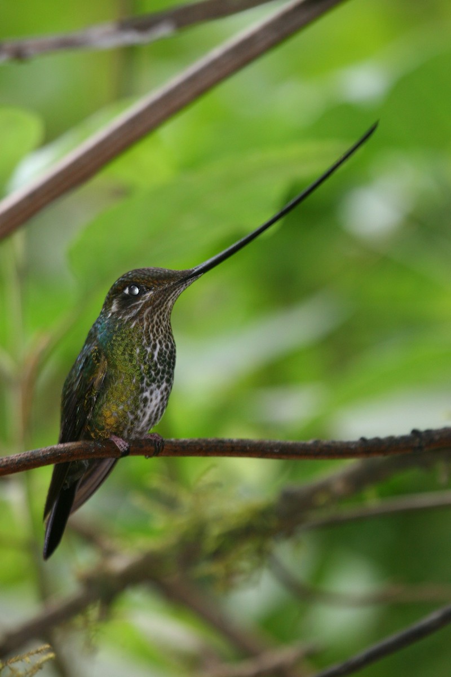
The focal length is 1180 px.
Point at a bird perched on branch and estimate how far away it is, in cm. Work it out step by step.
Pixel: (128, 372)
Endpoints: (44, 558), (375, 124)
Span in the image = √((375 - 44)² + (558 - 124)²) = 546 px
Actual span ≈ 18.8 cm
Depth = focal length · actual span / span in the image = 1180 · 18.8 / 546 = 40.6 cm
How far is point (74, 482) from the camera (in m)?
0.412
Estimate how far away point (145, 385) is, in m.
0.406
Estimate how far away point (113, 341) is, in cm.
40.9
